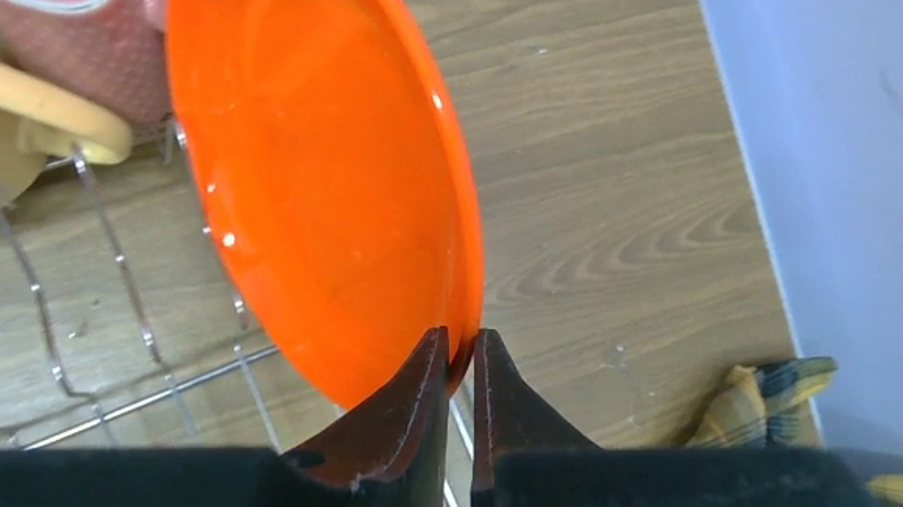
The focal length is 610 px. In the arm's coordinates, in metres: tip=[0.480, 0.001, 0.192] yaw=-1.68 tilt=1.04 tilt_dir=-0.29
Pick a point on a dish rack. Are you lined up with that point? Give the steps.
Dish rack: at (100, 417)
Spot straight below the gripper: (462, 344)
Offset right in the picture ≈ -0.126 m
Offset up in the picture ≈ -0.029 m
Picture right, in the arm's axes = (cos(yaw), sin(yaw)) = (cos(-1.68), sin(-1.68)) = (-0.109, -0.994)
Picture up, in the arm's axes = (-sin(yaw), cos(yaw)) = (0.994, -0.109)
Move = offset right × picture right + offset up × picture up = -0.126 × (-0.109, -0.994) + (-0.029) × (0.994, -0.109) = (-0.015, 0.128) m
Target = tip + move = (0.480, 0.001) + (-0.015, 0.128) = (0.465, 0.129) m
Distance to move = √((-0.015)² + 0.128²) = 0.129 m
Lined up (within 0.02 m)? 0.129 ≥ 0.02, so no
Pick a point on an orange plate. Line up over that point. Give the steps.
Orange plate: at (315, 108)
Spot straight below the gripper: (462, 344)
Offset right in the picture ≈ -0.036 m
Offset up in the picture ≈ 0.072 m
Picture right, in the arm's axes = (cos(yaw), sin(yaw)) = (cos(-1.68), sin(-1.68)) = (-0.109, -0.994)
Picture up, in the arm's axes = (-sin(yaw), cos(yaw)) = (0.994, -0.109)
Move = offset right × picture right + offset up × picture up = -0.036 × (-0.109, -0.994) + 0.072 × (0.994, -0.109) = (0.075, 0.028) m
Target = tip + move = (0.480, 0.001) + (0.075, 0.028) = (0.555, 0.029) m
Distance to move = √(0.075² + 0.028²) = 0.080 m
Lined up already (within 0.02 m)? 0.080 ≥ 0.02, so no
